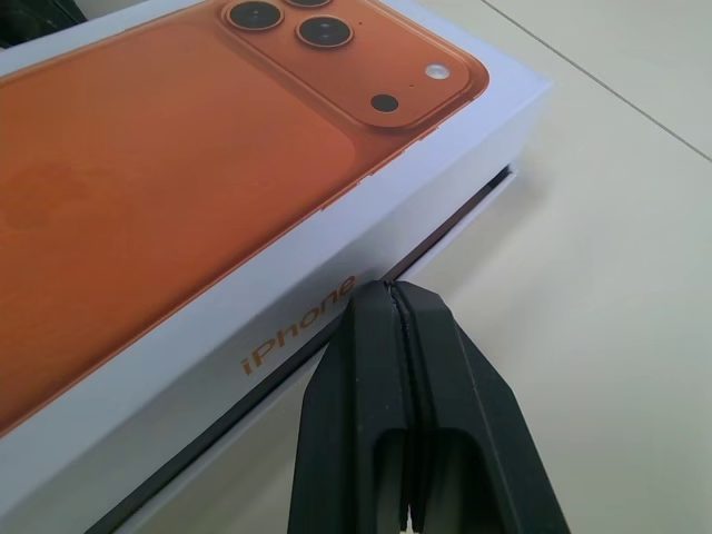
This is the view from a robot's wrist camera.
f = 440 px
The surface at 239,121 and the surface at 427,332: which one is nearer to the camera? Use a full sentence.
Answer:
In the comparison between the surface at 239,121 and the surface at 427,332, the closer to the camera is the surface at 427,332.
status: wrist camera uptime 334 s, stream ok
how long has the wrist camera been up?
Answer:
it's been up for 334 s.
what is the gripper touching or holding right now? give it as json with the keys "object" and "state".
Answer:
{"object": "iphone box", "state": "at the gripper's fingertips, not clearly held"}
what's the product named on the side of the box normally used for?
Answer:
it's normally used for making calls, sending messages, taking photos and running apps.
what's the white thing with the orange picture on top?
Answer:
it's an iphone box.
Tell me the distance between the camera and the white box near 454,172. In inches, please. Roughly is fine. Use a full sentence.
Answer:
Relative to the camera, the white box near 454,172 sits at a depth of 4 inches.
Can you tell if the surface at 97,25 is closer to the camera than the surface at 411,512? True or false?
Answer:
False
